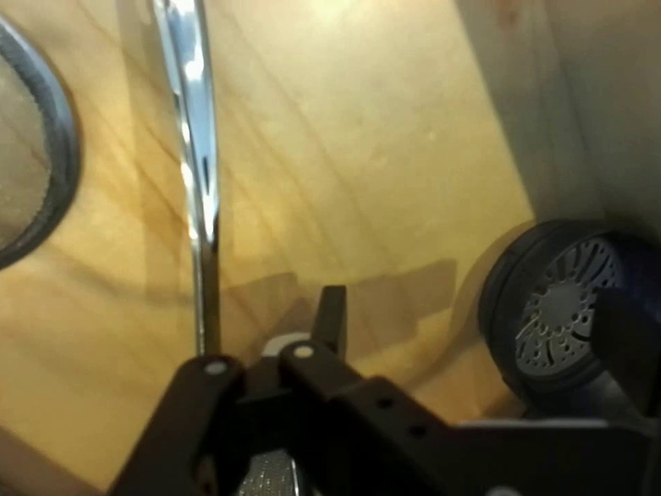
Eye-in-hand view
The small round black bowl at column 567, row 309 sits 0.214 m from the camera.
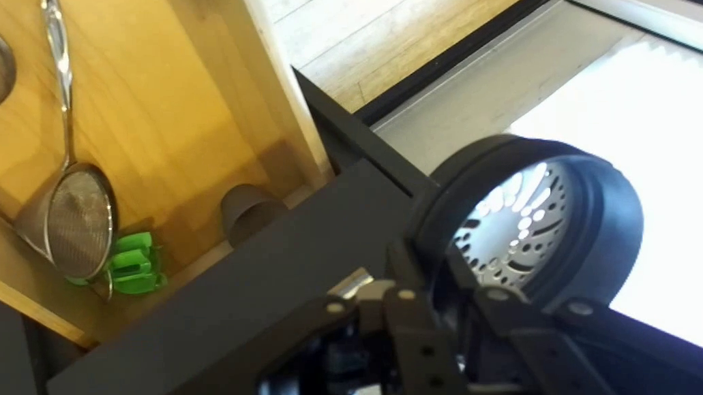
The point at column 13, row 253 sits 0.383 m from the camera.
